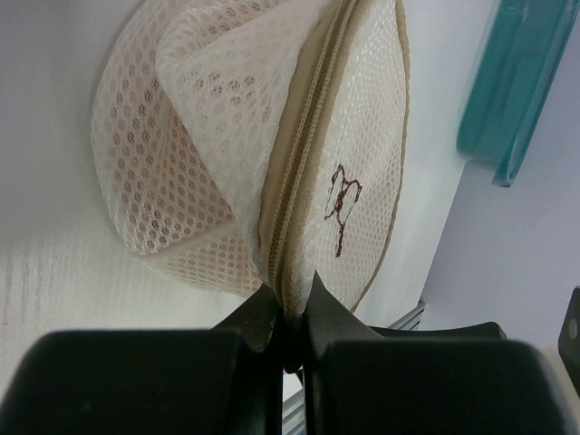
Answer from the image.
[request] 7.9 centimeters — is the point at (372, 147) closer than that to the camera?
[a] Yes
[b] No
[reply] [b] No
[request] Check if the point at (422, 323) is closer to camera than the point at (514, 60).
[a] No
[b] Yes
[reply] [a] No
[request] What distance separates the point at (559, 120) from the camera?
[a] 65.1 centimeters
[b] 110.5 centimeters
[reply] [a] 65.1 centimeters
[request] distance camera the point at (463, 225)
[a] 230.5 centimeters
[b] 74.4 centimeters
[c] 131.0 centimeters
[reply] [b] 74.4 centimeters
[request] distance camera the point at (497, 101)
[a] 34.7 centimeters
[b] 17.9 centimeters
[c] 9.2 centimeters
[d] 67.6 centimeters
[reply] [d] 67.6 centimeters
